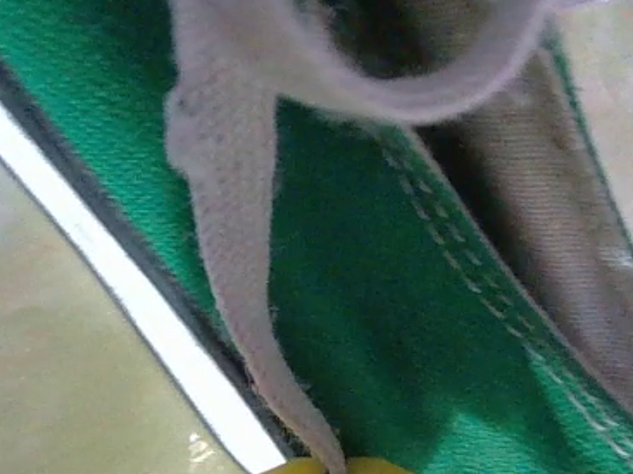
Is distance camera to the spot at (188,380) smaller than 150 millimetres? yes
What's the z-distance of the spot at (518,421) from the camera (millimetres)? around 89 millimetres
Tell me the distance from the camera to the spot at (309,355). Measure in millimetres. around 92 millimetres
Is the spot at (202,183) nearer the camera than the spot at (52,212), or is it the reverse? the spot at (202,183)
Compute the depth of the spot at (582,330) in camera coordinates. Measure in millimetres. around 89 millimetres
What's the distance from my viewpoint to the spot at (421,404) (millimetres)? around 92 millimetres
